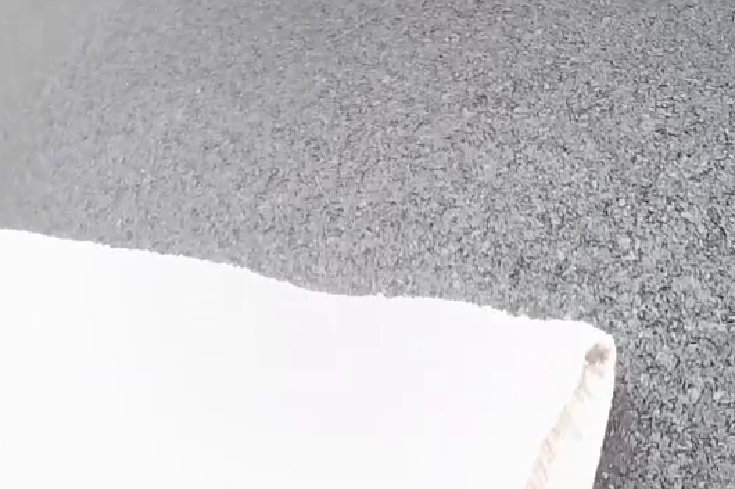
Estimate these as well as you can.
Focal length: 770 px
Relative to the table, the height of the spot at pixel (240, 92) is 0 inches.
